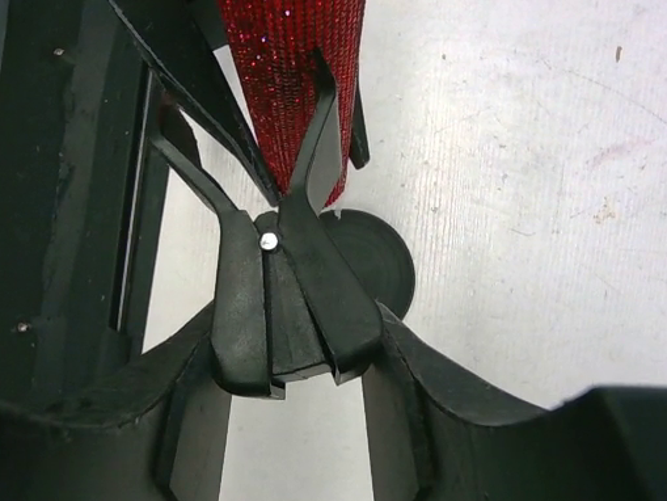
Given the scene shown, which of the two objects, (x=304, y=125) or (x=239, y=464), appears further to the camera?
(x=239, y=464)

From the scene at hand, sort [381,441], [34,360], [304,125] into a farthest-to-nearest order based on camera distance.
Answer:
[34,360]
[304,125]
[381,441]

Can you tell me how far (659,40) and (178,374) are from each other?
1.503 feet

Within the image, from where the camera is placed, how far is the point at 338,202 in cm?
41.7

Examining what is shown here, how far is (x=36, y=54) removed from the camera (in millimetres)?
442

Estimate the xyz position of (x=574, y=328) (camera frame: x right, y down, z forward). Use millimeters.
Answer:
(183, 59, 399)

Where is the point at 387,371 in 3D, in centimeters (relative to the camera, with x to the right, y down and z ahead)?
(1.0, 2.3, 9.9)

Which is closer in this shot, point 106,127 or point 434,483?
point 434,483

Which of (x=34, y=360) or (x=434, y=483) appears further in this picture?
(x=34, y=360)

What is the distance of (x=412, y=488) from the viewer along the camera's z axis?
78mm

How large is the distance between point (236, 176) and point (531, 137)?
0.777 feet

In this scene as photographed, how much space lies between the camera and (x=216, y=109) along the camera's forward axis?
196 mm

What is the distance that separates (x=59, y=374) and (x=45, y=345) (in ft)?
0.09

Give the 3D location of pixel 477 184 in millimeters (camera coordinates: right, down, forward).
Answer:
(112, -52, 410)

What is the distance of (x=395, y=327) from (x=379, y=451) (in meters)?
0.03

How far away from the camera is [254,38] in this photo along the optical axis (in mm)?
128

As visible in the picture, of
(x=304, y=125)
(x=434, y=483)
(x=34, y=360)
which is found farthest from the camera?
(x=34, y=360)

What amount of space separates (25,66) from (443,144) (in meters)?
0.37

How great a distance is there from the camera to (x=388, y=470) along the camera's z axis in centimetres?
9.7

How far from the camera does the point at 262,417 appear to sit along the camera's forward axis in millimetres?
415

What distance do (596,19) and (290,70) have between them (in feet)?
1.21

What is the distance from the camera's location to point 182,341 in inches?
4.13

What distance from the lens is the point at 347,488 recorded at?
0.41 meters
